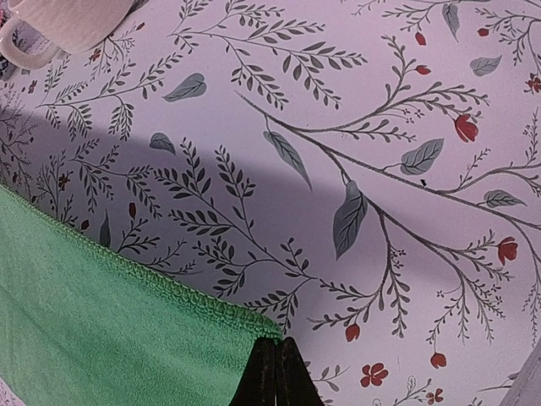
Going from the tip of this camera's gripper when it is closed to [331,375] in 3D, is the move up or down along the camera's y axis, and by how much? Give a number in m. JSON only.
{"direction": "down", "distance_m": 0.047}

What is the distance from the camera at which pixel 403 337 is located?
135 millimetres

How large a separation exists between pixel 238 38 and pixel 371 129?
0.105 m

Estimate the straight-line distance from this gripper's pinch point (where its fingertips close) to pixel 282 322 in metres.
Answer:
0.059

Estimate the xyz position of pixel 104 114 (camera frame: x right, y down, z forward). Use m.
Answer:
(-0.129, -0.066, 0.189)

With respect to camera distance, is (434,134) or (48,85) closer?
(434,134)

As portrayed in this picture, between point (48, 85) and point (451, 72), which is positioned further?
point (48, 85)

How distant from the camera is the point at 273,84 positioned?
16.2 centimetres

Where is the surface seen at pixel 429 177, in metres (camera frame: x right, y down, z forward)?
(0.085, -0.013, 0.139)

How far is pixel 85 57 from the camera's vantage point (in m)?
0.202

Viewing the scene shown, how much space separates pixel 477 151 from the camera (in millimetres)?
134

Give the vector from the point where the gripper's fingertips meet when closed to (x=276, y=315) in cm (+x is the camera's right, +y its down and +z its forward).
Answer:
(0.1, 1.1, 5.8)

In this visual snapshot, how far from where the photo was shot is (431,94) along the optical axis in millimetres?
141

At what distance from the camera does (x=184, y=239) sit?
0.545 ft

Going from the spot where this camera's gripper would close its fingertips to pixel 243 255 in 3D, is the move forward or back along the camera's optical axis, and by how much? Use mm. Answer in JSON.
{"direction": "forward", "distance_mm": 64}

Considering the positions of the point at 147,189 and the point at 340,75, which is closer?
the point at 340,75

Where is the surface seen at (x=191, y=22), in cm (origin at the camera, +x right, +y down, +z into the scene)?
(-5.9, -13.1, 17.9)

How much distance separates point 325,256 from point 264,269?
0.034 metres

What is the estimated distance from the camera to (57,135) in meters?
0.201

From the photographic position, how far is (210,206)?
16.4 centimetres

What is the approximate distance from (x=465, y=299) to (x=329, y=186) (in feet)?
0.333

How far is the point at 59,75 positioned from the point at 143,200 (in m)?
0.177

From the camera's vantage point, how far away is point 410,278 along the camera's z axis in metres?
0.138

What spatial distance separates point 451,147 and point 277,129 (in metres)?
0.100

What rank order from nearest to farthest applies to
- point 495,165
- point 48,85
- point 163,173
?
point 495,165, point 163,173, point 48,85

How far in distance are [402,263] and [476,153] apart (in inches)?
3.00

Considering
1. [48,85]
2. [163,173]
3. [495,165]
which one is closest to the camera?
[495,165]
